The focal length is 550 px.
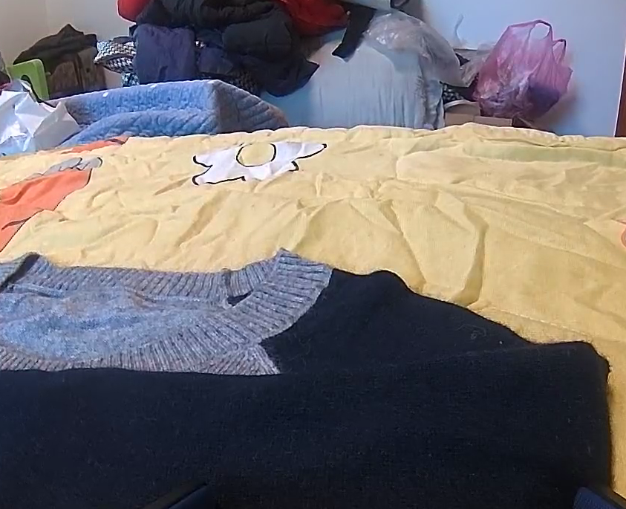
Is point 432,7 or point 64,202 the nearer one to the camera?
point 64,202

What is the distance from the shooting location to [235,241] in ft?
0.962

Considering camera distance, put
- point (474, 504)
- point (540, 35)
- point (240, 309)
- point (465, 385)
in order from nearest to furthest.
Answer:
point (474, 504)
point (465, 385)
point (240, 309)
point (540, 35)

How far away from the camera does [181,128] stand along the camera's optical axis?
0.676 metres

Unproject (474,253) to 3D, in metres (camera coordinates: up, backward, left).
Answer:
(0.002, -0.258, -0.077)

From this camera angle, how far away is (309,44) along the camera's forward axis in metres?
1.579

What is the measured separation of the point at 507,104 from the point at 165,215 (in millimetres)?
1563

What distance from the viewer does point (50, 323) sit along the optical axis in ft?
0.778

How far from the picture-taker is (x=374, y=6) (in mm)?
1609

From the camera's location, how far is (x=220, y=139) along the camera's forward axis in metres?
0.495

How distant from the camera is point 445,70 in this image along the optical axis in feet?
5.468

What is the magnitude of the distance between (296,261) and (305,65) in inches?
56.11

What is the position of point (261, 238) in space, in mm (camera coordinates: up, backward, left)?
(9, -292, 27)

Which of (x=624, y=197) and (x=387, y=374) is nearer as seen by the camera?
(x=387, y=374)

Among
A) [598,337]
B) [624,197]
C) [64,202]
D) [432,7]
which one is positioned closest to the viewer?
[598,337]

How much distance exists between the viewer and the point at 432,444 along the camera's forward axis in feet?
0.456

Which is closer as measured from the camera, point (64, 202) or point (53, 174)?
point (64, 202)

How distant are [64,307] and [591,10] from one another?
206.3 cm

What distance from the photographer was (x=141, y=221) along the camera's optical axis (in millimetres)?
332

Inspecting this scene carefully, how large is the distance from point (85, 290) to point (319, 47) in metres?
1.486

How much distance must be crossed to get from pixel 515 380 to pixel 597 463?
3.6 centimetres

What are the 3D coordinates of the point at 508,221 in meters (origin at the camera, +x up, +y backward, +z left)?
(0.020, -0.284, -0.103)

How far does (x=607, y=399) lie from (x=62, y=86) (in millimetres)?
2430
